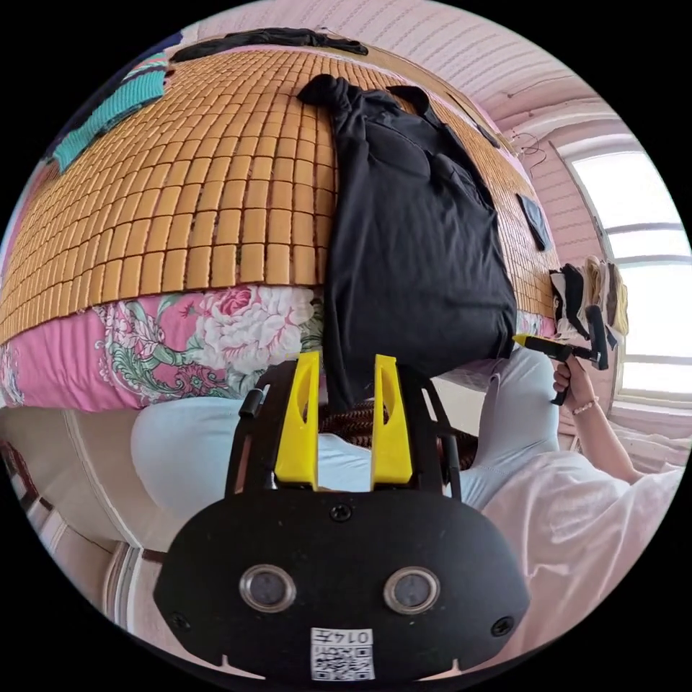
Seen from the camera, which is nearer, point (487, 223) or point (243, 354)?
point (243, 354)

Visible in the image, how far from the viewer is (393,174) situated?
22.3cm

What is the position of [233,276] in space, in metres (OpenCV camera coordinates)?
(-0.108, -0.072, 0.165)

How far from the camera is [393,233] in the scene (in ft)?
0.76

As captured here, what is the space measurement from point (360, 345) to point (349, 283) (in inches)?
2.73

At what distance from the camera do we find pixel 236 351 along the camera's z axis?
0.586 ft

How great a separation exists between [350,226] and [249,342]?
166 mm

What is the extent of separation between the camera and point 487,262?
12.69 inches

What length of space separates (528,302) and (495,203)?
11.63 inches

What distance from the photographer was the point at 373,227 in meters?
0.22

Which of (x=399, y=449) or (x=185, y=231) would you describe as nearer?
(x=399, y=449)

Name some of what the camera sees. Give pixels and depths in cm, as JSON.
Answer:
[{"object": "black long-sleeve shirt", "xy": [414, 238], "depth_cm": 24.5}]

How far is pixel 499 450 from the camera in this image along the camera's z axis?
30.9 centimetres

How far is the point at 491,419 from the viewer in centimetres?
39.5

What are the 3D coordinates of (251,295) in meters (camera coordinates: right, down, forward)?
(-0.093, -0.055, 0.176)

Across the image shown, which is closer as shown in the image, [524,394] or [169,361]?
[169,361]

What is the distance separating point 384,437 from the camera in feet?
0.24

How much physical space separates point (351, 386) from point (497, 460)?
323 mm
